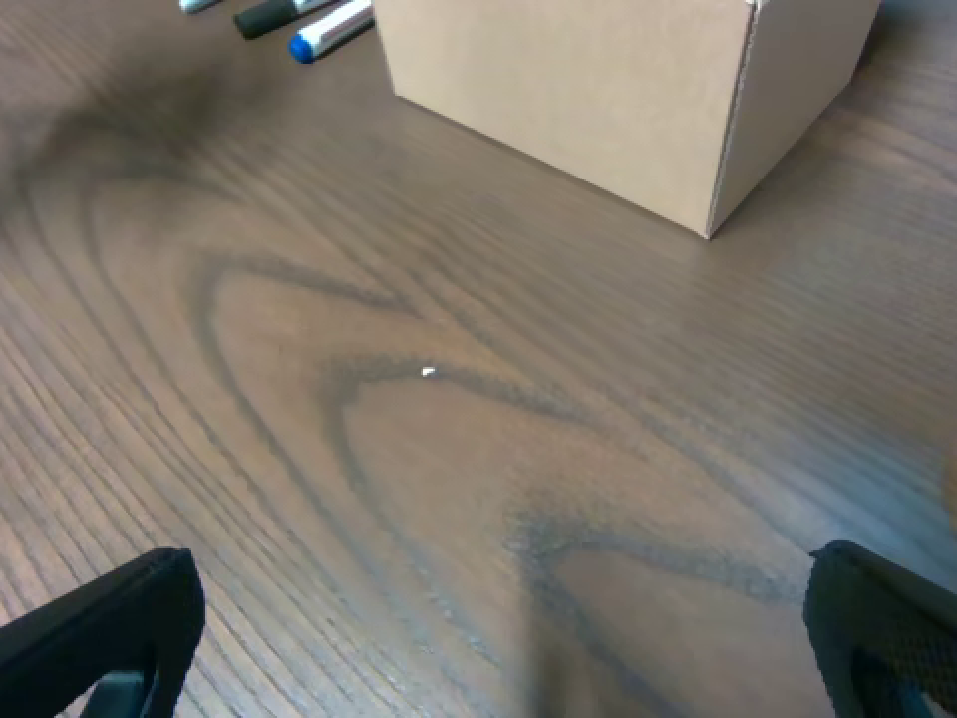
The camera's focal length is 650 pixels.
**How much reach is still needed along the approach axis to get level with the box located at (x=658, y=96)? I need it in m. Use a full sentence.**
Along the gripper's pointing direction, the box located at (x=658, y=96) lies ahead of the fingertips by 0.180 meters.

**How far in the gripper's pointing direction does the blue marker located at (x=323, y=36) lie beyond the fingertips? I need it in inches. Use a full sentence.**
The along-axis distance from the fingertips to the blue marker located at (x=323, y=36) works out to 13.7 inches.

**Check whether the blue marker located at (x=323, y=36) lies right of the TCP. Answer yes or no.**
no

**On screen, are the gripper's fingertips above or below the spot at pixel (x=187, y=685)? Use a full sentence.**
The gripper's fingertips appear above the spot at pixel (x=187, y=685) in the image.

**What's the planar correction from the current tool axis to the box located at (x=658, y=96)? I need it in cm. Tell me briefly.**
Go 5.8 centimeters right and 6.0 centimeters up.

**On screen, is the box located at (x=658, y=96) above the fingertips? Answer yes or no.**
Yes.

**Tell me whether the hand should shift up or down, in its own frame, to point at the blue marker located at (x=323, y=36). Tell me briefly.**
Go up.

